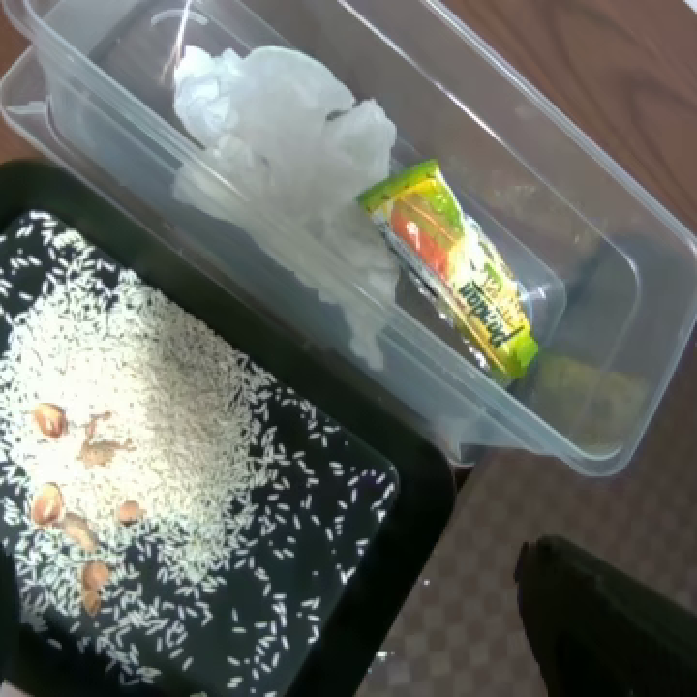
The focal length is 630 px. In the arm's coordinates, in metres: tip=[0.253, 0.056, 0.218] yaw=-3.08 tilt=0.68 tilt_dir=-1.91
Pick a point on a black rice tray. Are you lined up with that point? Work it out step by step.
Black rice tray: at (235, 500)
Spot straight below the gripper: (123, 487)
Offset right in the picture ≈ 0.057 m
Offset up in the picture ≈ -0.007 m
Picture right, in the arm's axes = (cos(yaw), sin(yaw)) = (cos(-3.08), sin(-3.08)) = (-0.998, -0.062)
Picture up, in the arm's axes = (-sin(yaw), cos(yaw)) = (0.062, -0.998)
Move = offset right × picture right + offset up × picture up = 0.057 × (-0.998, -0.062) + (-0.007) × (0.062, -0.998) = (-0.057, 0.003) m
New position = tip + move = (0.253, 0.056) + (-0.057, 0.003) = (0.196, 0.059) m
Length of the move = √((-0.057)² + 0.003²) = 0.057 m
Lined up (within 0.02 m)? 0.057 ≥ 0.02, so no
